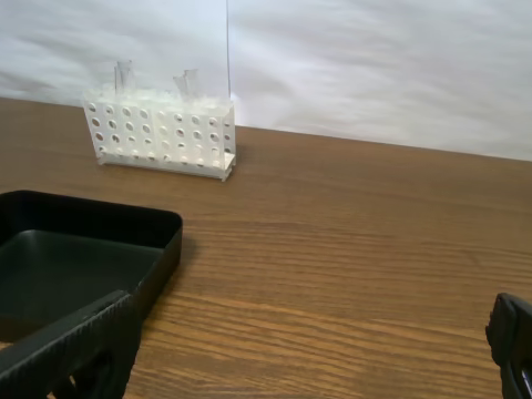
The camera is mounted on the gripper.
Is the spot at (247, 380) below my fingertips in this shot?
yes
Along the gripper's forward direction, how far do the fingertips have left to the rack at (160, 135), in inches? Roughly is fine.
15
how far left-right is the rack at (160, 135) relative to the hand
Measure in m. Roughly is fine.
left: 0.21
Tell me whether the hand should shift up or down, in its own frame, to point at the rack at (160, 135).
down
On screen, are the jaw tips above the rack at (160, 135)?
no
